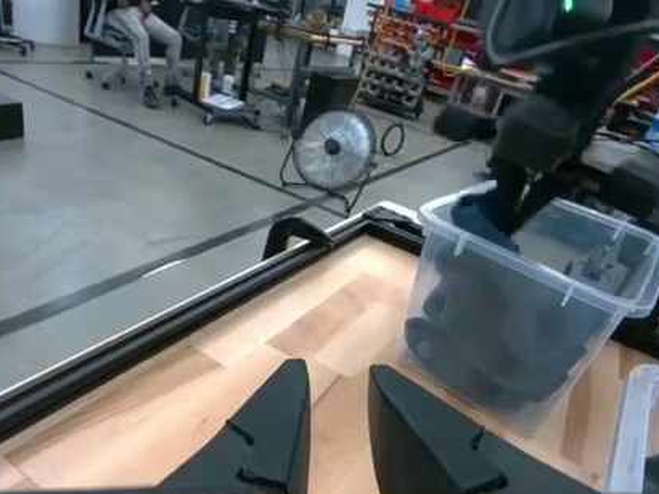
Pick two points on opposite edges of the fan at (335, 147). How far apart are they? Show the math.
Real size: about 48.6 cm
Edges: (318, 187), (351, 112)
Apparent size = sqrt((351 - 318)^2 + (187 - 112)^2) = 82 px
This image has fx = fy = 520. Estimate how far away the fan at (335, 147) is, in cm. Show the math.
Distance from the camera = focal length * real size / apparent size = 520 * 48.6 / 82 = 308.2 cm
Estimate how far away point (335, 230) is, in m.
0.71
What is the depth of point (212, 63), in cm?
391.1
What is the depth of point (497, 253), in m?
0.38
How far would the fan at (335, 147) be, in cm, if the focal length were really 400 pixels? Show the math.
Distance from the camera = focal length * real size / apparent size = 400 * 48.6 / 82 = 237.1 cm
